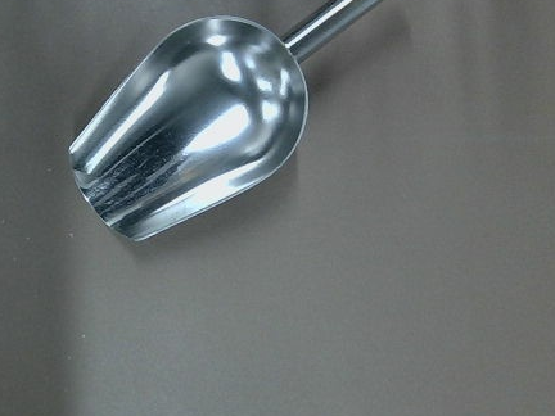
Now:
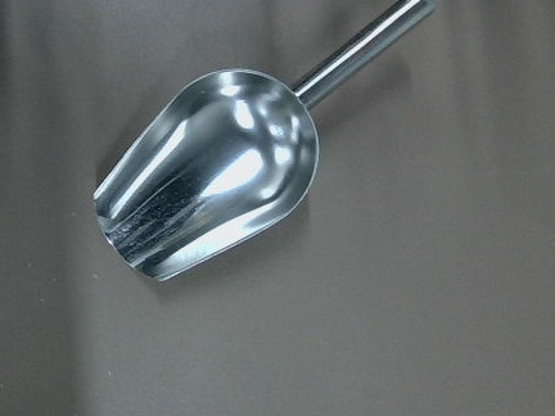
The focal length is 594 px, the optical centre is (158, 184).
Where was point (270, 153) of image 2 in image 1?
[257, 108]
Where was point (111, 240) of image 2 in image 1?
[87, 197]
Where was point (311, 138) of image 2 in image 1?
[301, 93]
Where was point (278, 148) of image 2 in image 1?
[265, 103]
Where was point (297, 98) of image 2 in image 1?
[287, 50]
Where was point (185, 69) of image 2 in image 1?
[171, 19]
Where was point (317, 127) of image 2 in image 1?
[308, 82]
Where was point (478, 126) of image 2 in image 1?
[480, 87]
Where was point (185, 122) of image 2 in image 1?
[168, 73]
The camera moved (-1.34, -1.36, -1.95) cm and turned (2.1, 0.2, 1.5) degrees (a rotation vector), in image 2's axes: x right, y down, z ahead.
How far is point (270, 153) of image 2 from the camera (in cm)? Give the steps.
Match in image 1: (257, 108)
Lens distortion: small
Without the rotation = (257, 108) rotated by (-2.1, -0.2, -1.5) degrees = (253, 128)
Disparity in y = 128 - 153 = -25 px
Pixels from centre = 128 - 184 = -56 px
Depth = (focal length * move down - pixels from centre * move ahead) / disparity = (594 * (-1.36) - (-56) * (-1.95)) / (-25) = (-807.84 - 109.2) / (-25) = -917.04 / (-25) = 36.7 cm
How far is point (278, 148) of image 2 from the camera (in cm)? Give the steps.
Match in image 1: (265, 103)
Lens distortion: small
Without the rotation = (265, 103) rotated by (-2.1, -0.2, -1.5) degrees = (261, 122)
Disparity in y = 122 - 148 = -26 px
Pixels from centre = 122 - 184 = -62 px
Depth = (focal length * move down - pixels from centre * move ahead) / disparity = (594 * (-1.36) - (-62) * (-1.95)) / (-26) = (-807.84 - 120.9) / (-26) = -928.74 / (-26) = 35.7 cm
